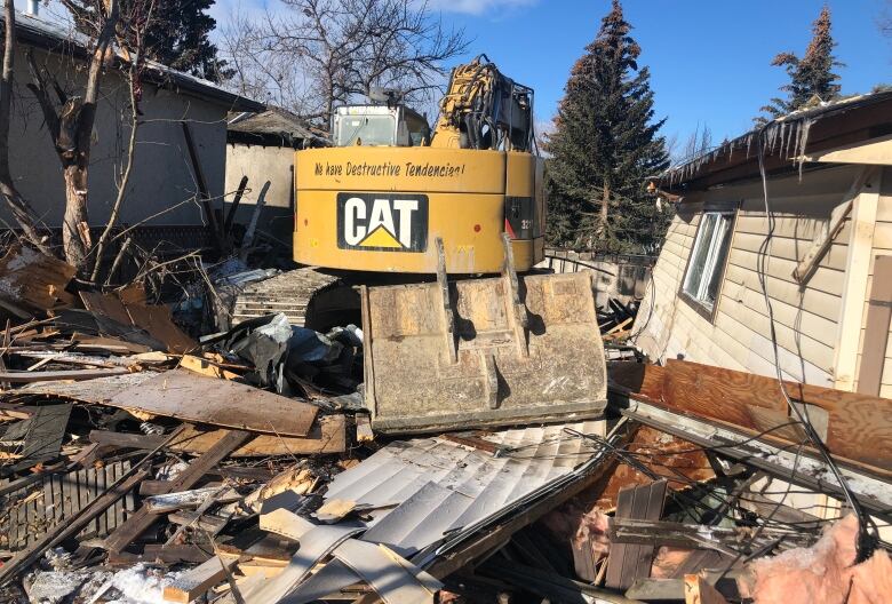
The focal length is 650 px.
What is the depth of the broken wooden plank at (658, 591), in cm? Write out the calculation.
Edge pixels: (626, 591), (684, 591)
True span: about 32.4 cm
Span in pixels = 684 - 626 = 58 px
Distance = focal length * true span / span in pixels = 650 * 32.4 / 58 = 363.1 cm
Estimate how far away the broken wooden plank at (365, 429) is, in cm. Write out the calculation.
Edge pixels: (363, 413), (364, 442)
True span: about 23.2 cm
Span in pixels = sqrt((364 - 363)^2 + (442 - 413)^2) = 29 px
Distance = focal length * true span / span in pixels = 650 * 23.2 / 29 = 520.0 cm
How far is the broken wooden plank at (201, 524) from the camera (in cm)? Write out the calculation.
Edge pixels: (167, 515), (225, 524)
True span: about 37.0 cm
Span in pixels = sqrt((225 - 167)^2 + (524 - 515)^2) = 59 px
Distance = focal length * true span / span in pixels = 650 * 37.0 / 59 = 407.6 cm
